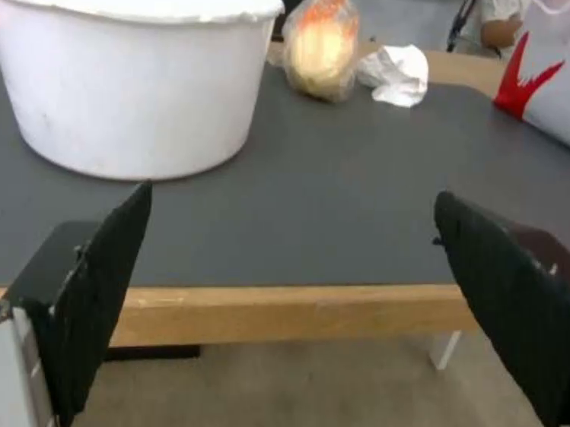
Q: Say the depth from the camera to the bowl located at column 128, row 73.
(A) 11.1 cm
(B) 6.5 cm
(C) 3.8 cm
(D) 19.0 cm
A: (D)
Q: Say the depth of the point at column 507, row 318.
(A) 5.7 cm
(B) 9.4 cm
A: (B)
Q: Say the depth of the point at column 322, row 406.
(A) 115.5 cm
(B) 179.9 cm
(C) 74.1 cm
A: (A)
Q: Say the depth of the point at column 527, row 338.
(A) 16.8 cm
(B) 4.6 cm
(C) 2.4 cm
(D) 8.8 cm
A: (D)
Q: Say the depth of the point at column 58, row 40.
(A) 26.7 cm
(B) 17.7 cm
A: (B)
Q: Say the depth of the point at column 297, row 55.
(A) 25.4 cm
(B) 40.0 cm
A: (B)
